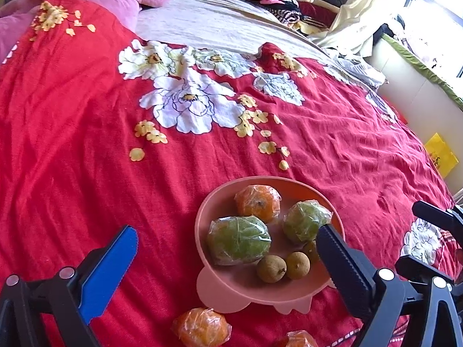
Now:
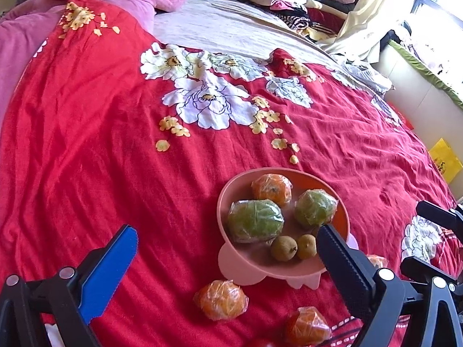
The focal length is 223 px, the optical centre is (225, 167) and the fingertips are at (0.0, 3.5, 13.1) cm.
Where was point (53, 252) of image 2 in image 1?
[28, 274]
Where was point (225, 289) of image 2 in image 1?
[204, 319]
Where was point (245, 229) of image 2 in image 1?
[226, 252]
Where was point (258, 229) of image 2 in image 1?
[241, 251]
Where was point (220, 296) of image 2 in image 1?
[199, 327]
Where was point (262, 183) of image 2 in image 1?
[246, 195]
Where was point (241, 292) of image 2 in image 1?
[222, 321]
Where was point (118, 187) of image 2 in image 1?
[89, 202]
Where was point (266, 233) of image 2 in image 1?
[250, 255]
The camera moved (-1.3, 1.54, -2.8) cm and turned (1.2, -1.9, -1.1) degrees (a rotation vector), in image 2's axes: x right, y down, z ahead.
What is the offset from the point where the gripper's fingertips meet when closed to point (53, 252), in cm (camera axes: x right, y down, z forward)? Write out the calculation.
Match in image 1: (28, 274)
Lens distortion: too large to triangulate
Estimated depth ≈ 15.6 cm
Right of the camera ≈ -16.6 cm
Down from the camera ≈ 8.3 cm
From the fingertips = (right, down, depth) - fingertips = (-16.6, 8.3, 15.6) - (0.0, 3.5, 13.1) = (-16.6, 4.8, 2.5) cm
Would closing now pinch that exact spot? no
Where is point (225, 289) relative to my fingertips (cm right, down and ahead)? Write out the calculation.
Match in image 1: (204, 319)
Lens distortion: too large to triangulate
Estimated depth ≈ 16.0 cm
Right of the camera ≈ 0.0 cm
Down from the camera ≈ 9.9 cm
From the fingertips = (right, down, depth) - fingertips = (0.0, 9.9, 16.0) - (0.0, 3.5, 13.1) = (0.0, 6.4, 2.9) cm
Would closing now pinch that exact spot? no
